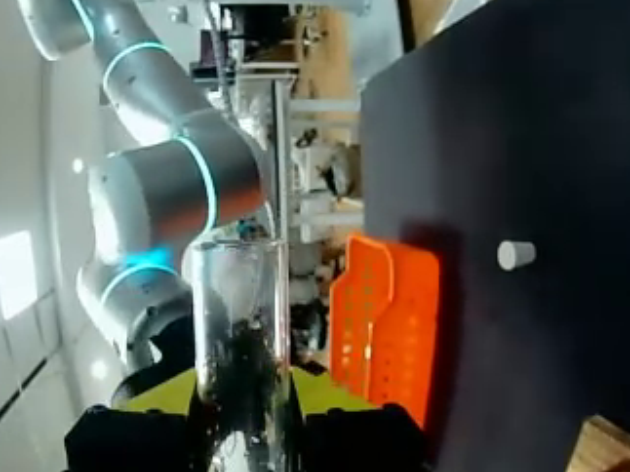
Looking through the camera, the point at [69, 131] is about 3.57 m away.
Looking through the camera, the tube at [238, 314] is about 0.10 m away.
Looking through the camera, the point at [55, 400] is about 3.03 m away.
Looking through the camera, the point at [381, 38] is about 2.06 m away.
